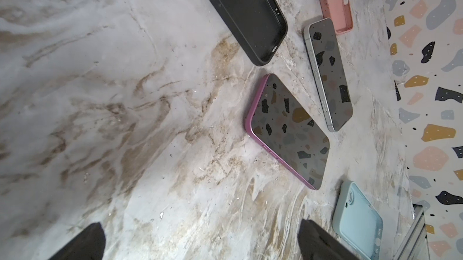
Can you tell me how I should move the hand, sideways, vertically and forward or back, to get to the silver phone located at (320, 38)?
It's 16.6 centimetres to the right, 6.3 centimetres up and 22.8 centimetres forward.

Sideways, where's the purple-rimmed phone located at (281, 126) compared to the fingertips?
8.8 centimetres to the right, roughly.

How far to the left or right of where the gripper is pointing is the light blue case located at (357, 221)?
Just about 24.5 centimetres to the right.

By how much should the gripper move forward to bring its tips level with the light blue case?
14.7 centimetres more.

the depth at the purple-rimmed phone located at (281, 126)?
About 21.6 centimetres from the camera.

